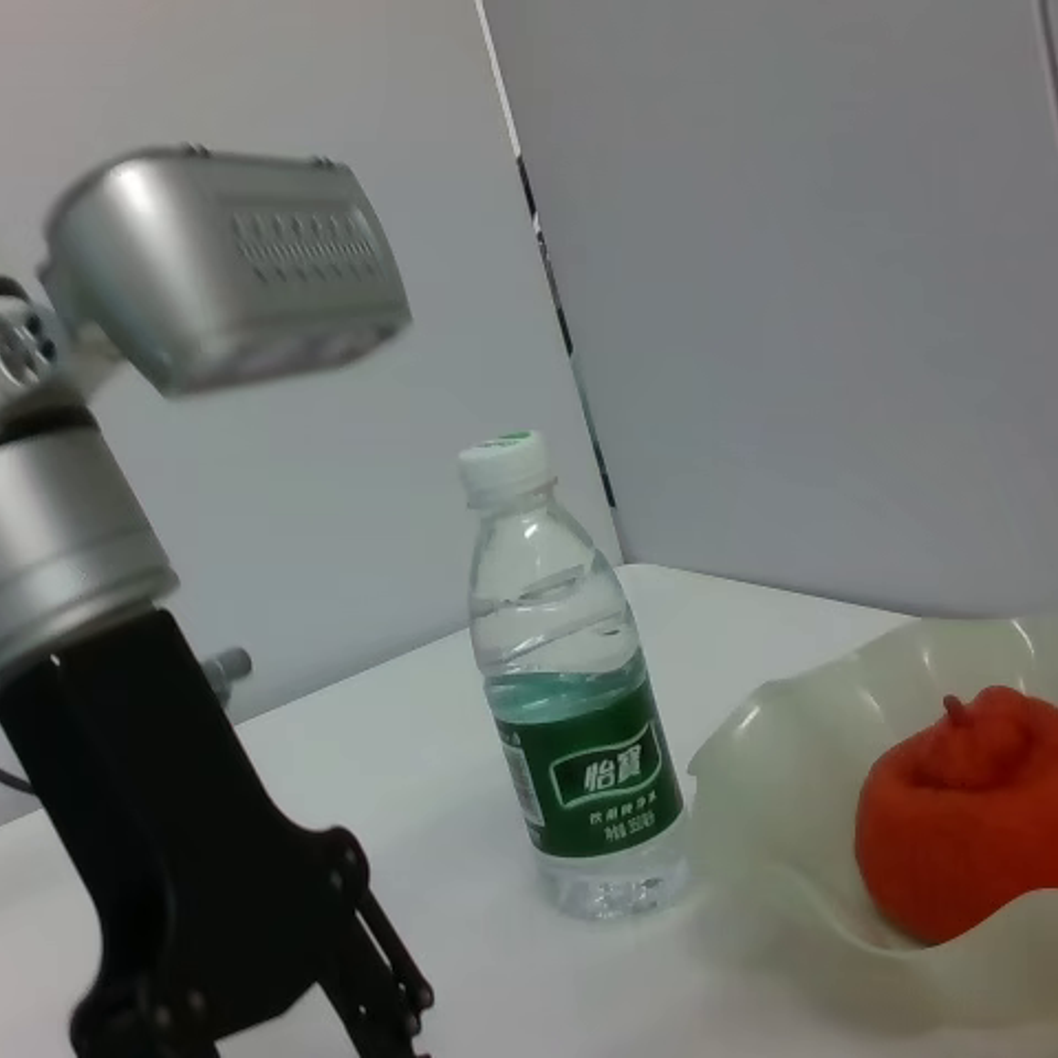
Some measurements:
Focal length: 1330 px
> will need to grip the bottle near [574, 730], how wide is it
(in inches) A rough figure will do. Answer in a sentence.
From the image, the width of the bottle near [574, 730] is estimated at 2 inches.
